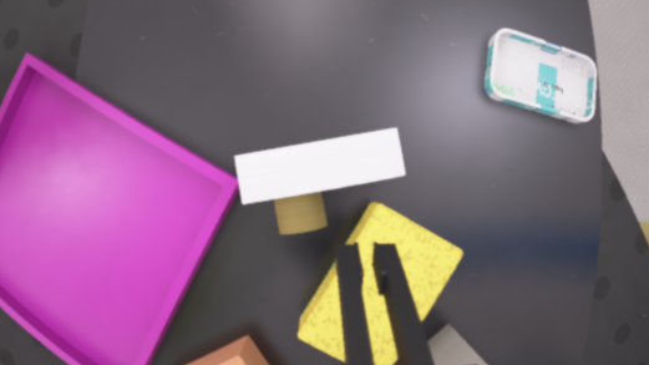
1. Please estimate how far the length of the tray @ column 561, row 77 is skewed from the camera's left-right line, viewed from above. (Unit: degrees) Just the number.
12
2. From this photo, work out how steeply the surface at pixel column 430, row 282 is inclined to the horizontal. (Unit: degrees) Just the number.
0
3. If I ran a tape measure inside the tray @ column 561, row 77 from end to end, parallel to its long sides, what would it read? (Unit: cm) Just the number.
9
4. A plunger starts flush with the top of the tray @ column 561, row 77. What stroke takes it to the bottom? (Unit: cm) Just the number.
1
